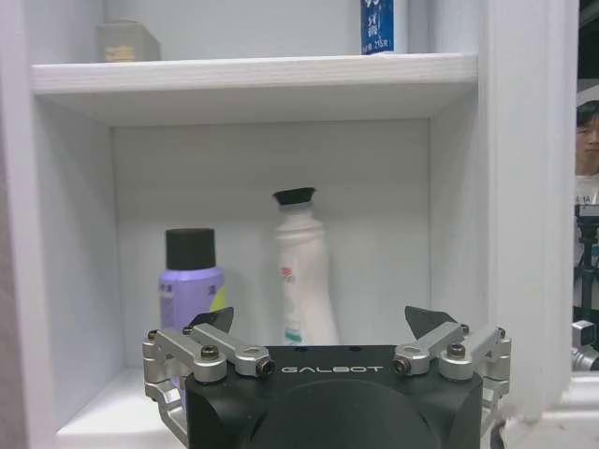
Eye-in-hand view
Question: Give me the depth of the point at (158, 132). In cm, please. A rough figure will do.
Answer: About 31 cm.

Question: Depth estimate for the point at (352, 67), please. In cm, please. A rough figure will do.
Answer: About 22 cm.

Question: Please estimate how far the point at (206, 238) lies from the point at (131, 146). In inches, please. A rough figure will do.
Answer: About 5 in.

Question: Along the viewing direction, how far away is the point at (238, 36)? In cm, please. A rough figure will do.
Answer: About 31 cm.

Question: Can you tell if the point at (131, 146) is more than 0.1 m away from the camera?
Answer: Yes.

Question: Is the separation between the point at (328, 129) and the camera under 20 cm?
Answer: No.

